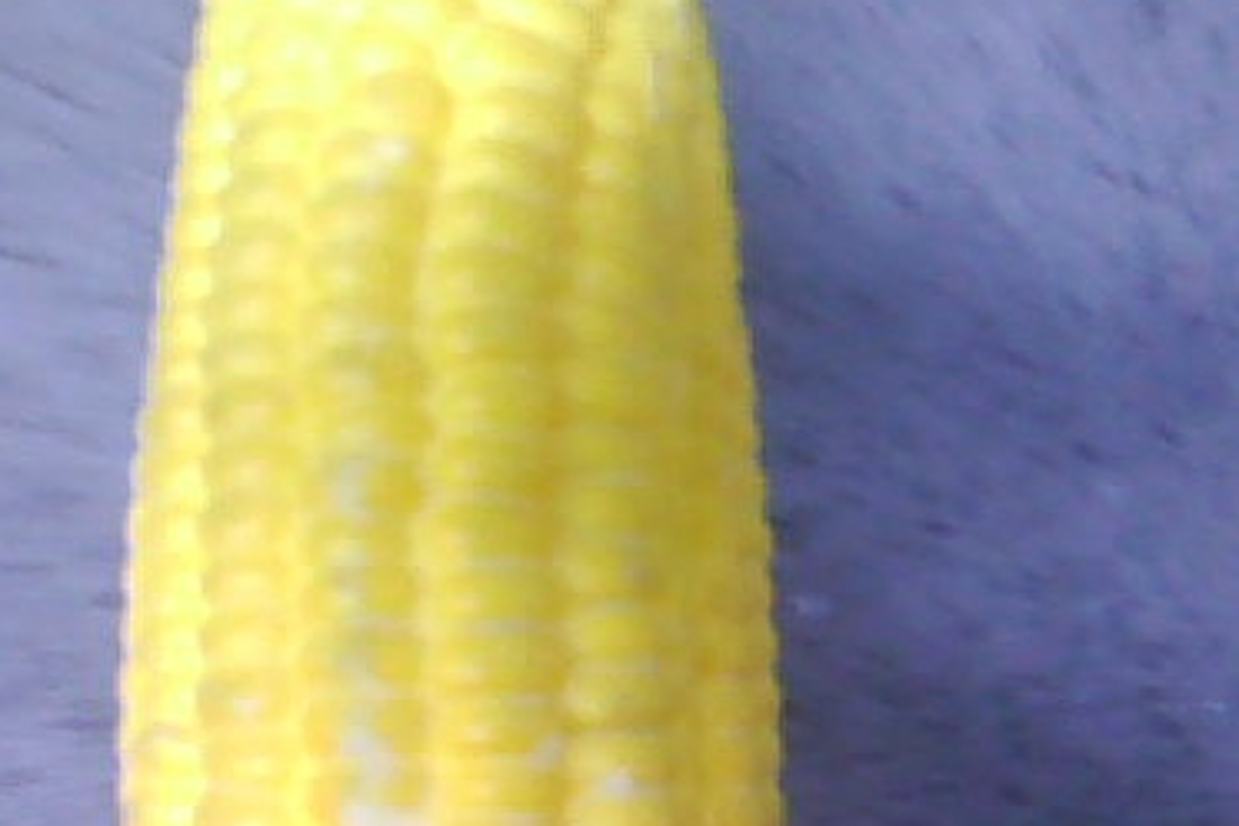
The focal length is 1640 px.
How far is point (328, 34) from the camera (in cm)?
10.6
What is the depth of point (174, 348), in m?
0.11
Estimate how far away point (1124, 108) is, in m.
0.21
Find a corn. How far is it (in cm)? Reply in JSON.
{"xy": [451, 697], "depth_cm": 9.4}
